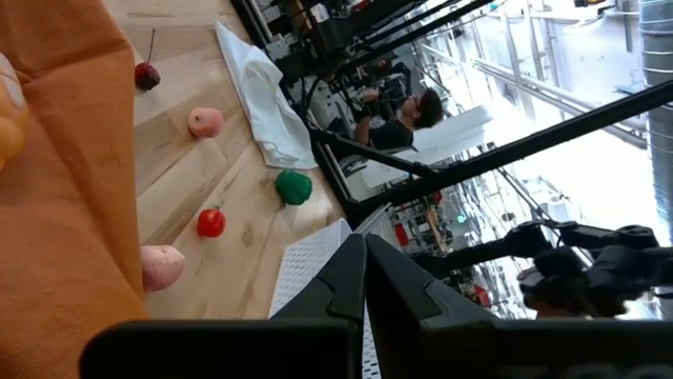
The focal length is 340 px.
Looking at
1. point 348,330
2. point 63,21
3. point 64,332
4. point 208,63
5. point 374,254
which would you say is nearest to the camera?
point 348,330

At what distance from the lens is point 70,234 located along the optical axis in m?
0.165

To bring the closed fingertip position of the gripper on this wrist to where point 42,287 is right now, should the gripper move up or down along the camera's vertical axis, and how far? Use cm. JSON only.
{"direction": "down", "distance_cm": 2.2}

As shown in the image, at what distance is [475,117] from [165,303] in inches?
140.76

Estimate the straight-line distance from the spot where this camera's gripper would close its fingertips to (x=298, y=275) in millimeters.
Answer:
298

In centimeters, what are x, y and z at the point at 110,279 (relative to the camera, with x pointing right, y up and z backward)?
(-11.5, -4.4, -16.9)

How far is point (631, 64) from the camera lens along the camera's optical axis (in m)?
2.527

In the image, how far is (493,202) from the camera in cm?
408.3

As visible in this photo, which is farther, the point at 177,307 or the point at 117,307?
the point at 177,307

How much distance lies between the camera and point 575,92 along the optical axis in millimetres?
3199

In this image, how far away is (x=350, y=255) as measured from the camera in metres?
0.086

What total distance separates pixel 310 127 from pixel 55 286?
0.620 meters

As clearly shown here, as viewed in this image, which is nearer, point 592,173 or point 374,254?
point 374,254

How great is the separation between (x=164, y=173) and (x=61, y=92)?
0.097 m

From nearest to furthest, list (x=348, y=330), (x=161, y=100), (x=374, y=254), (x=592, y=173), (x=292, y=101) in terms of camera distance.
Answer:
1. (x=348, y=330)
2. (x=374, y=254)
3. (x=161, y=100)
4. (x=292, y=101)
5. (x=592, y=173)

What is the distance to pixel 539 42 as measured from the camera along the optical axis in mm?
3463

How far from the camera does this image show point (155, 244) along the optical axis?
0.814 feet

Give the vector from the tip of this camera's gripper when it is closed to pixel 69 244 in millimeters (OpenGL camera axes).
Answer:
(-140, -6, -53)

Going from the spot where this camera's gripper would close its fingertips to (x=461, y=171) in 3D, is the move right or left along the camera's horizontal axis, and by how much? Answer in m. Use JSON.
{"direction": "right", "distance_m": 0.261}

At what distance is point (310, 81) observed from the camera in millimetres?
732

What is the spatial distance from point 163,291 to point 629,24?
3405mm

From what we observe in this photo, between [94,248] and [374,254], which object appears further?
[94,248]

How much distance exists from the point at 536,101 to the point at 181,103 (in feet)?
13.599

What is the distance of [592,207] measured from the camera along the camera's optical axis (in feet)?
11.036

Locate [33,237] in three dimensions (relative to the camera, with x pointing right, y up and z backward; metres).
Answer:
(-0.138, -0.020, -0.152)

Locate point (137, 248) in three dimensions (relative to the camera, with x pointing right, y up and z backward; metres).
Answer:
(-0.116, -0.032, -0.194)

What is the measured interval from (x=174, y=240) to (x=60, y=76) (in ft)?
0.432
